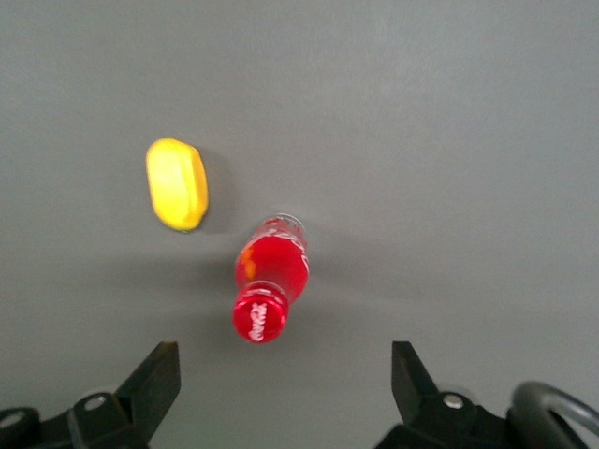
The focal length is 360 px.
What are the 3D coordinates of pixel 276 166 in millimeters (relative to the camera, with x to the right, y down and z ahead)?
(-26, -55, 344)

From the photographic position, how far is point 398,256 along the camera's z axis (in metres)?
0.365

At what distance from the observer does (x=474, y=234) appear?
36.3cm

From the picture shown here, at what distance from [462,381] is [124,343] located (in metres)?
0.364

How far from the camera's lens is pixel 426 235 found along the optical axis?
1.186 ft

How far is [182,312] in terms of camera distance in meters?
0.367

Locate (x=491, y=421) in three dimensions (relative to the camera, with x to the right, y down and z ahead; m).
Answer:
(0.050, 0.052, 0.094)

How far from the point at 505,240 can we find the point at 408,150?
139mm

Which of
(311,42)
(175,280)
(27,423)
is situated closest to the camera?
(27,423)

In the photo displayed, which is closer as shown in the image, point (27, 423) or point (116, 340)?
point (27, 423)

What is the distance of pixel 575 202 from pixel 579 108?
0.092 metres

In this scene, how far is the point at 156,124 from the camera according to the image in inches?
13.12

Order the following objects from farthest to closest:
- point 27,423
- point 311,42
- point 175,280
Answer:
point 175,280
point 311,42
point 27,423

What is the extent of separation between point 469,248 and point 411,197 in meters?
0.081

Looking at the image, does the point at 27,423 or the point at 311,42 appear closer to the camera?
the point at 27,423

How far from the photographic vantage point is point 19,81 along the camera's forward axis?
0.322 meters

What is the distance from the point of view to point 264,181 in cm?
34.6

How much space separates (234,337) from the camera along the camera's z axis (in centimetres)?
37.4

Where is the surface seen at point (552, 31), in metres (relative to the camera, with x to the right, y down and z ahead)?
(0.229, -0.178, 0.328)

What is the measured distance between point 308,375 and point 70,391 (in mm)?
252

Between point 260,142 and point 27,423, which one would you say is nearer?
point 27,423

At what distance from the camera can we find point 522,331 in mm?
384

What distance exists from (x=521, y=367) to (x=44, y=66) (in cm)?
56.2
